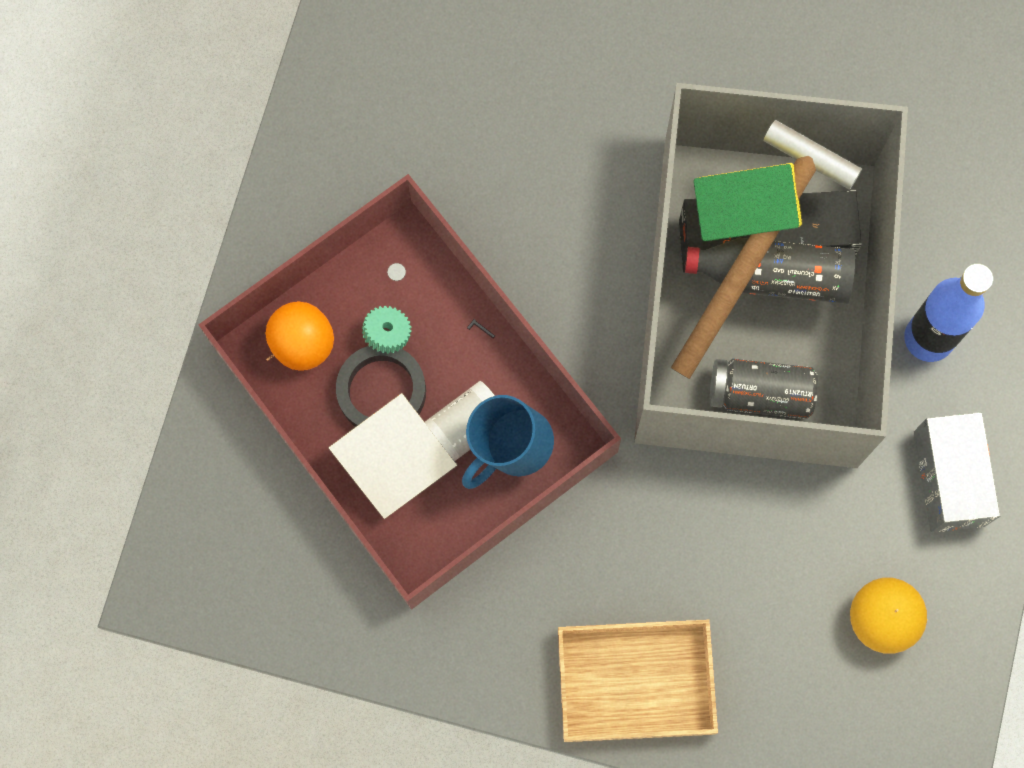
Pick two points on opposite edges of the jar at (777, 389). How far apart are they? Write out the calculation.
Real size ≈ 11.9 cm
Edge pixels: (711, 382), (816, 394)
Size in the image = sqrt((816 - 711)^2 + (394 - 382)^2) = 106 px
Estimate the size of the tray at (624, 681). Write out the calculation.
Real size ≈ 17.1 cm
Edge pixels: (561, 684), (713, 677)
Size in the image = sqrt((713 - 561)^2 + (684 - 677)^2) = 152 px
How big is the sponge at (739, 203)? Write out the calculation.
Real size ≈ 10.9 cm
Edge pixels: (698, 209), (796, 195)
Size in the image = sqrt((796 - 698)^2 + (209 - 195)^2) = 99 px
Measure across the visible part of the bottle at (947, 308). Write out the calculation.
Real size ≈ 5.8 cm
Edge pixels: (930, 294), (971, 328)
Size in the image = sqrt((971 - 930)^2 + (328 - 294)^2) = 53 px
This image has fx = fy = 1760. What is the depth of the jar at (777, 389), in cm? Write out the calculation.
Distance from the camera = focal length * real size / size in the image = 1760 * 11.9 / 106 = 197.6 cm
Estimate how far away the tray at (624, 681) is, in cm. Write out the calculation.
Distance from the camera = focal length * real size / size in the image = 1760 * 17.1 / 152 = 198.0 cm
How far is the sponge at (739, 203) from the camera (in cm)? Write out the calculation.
Distance from the camera = focal length * real size / size in the image = 1760 * 10.9 / 99 = 193.8 cm
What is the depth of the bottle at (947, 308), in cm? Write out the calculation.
Distance from the camera = focal length * real size / size in the image = 1760 * 5.8 / 53 = 192.6 cm
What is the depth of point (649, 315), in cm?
200.7
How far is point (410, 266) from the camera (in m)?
2.099
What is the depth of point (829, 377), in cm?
206.1
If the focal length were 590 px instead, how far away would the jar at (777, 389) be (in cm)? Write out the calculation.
Distance from the camera = focal length * real size / size in the image = 590 * 11.9 / 106 = 66.2 cm
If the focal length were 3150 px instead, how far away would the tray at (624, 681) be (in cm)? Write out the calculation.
Distance from the camera = focal length * real size / size in the image = 3150 * 17.1 / 152 = 354.4 cm
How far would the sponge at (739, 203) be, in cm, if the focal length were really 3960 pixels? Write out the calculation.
Distance from the camera = focal length * real size / size in the image = 3960 * 10.9 / 99 = 436.0 cm
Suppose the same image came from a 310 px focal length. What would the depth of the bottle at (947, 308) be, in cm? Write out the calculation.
Distance from the camera = focal length * real size / size in the image = 310 * 5.8 / 53 = 33.9 cm
